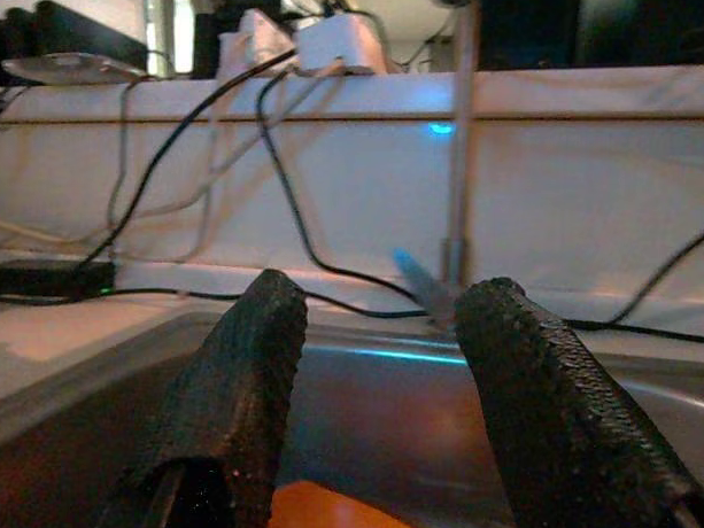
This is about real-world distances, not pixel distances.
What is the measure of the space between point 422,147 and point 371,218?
0.282 feet

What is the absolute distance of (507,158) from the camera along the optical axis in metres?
0.433

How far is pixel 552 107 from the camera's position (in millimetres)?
398

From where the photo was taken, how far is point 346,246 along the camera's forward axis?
481 millimetres

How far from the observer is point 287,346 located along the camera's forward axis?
3.37 inches

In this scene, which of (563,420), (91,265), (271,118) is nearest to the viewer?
(563,420)

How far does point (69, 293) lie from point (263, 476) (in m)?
0.561

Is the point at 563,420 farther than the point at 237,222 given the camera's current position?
No

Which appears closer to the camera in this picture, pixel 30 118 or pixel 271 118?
pixel 271 118

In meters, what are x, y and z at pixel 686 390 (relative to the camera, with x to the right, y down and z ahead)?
(0.253, 0.096, 0.342)

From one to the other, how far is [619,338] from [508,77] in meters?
0.258

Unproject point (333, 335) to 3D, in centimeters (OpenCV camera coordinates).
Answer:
(-1.7, 6.8, 43.4)

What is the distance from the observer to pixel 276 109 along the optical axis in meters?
0.461

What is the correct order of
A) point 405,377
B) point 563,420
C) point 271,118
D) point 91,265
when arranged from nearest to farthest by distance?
point 563,420, point 405,377, point 271,118, point 91,265

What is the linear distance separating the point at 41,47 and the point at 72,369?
403 mm

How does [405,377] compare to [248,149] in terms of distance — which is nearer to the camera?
[405,377]

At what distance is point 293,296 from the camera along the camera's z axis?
0.095m

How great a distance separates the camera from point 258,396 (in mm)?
68

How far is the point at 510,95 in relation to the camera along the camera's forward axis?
0.403 metres

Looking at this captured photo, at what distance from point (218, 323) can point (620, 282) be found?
44.9 centimetres

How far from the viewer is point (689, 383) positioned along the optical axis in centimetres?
35.0

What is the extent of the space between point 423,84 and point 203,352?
40.4 centimetres

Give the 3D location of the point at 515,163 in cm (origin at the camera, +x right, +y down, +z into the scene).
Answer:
(15.5, -9.6, 43.2)
